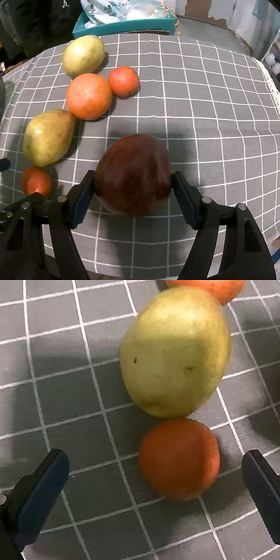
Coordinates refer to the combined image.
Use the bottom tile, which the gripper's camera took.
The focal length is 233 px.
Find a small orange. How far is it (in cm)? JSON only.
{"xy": [179, 458], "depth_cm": 10.8}
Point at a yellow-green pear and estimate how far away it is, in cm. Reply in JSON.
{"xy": [175, 352], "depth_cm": 10.3}
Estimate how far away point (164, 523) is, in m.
0.128
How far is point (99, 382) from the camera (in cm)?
15.1
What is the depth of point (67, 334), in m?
0.154
